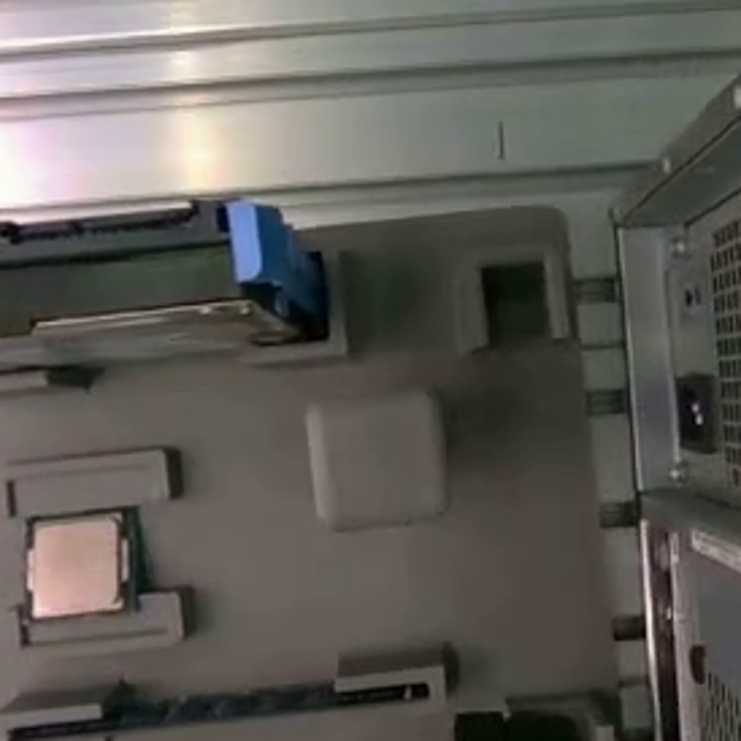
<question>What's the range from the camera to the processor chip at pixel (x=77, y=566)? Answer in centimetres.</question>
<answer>36</answer>
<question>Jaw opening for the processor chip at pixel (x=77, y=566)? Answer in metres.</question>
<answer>0.03</answer>
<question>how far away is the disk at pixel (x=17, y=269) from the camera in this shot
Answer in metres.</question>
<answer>0.22</answer>
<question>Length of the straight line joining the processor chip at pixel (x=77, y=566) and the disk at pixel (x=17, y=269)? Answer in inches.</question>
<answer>6</answer>
